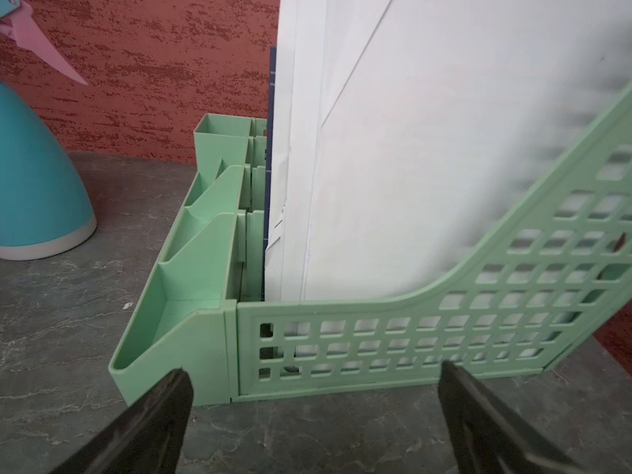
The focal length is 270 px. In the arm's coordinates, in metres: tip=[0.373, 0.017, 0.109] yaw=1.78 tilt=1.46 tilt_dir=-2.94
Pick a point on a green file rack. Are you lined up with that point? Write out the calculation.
Green file rack: at (348, 344)
Spot straight below the gripper: below the picture
Error right in the picture: about 0.027 m
Error up in the picture: about 0.053 m
Picture right, in the arm's axes = (cos(yaw), sin(yaw)) = (cos(1.78), sin(1.78)) = (-0.208, 0.978)
Picture up, in the arm's axes = (-sin(yaw), cos(yaw)) = (-0.978, -0.208)
Move = error right * picture right + error up * picture up = 0.027 * (-0.208, 0.978) + 0.053 * (-0.978, -0.208) = (-0.057, 0.015) m
Goal = tip + move = (0.373, 0.017) + (-0.057, 0.015) = (0.316, 0.032) m
Distance to move = sqrt((-0.057)^2 + 0.015^2) = 0.059 m
Lined up (within 0.02 m)? 0.059 >= 0.02, so no
